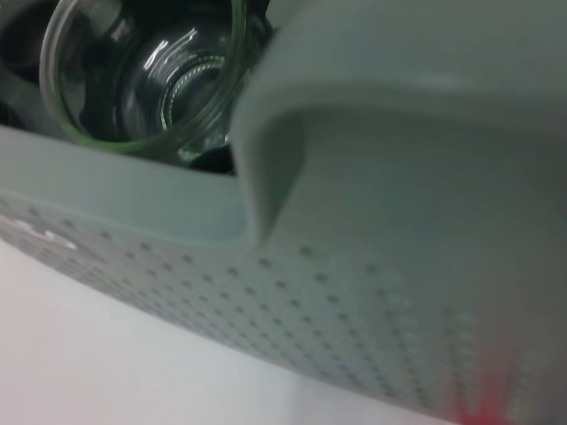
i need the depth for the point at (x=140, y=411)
9.0 inches
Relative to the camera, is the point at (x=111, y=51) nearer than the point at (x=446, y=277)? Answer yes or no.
no
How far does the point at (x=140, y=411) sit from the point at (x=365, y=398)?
3.4 inches
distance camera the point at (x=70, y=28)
8.1 inches
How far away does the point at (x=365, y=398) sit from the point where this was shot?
8.2 inches
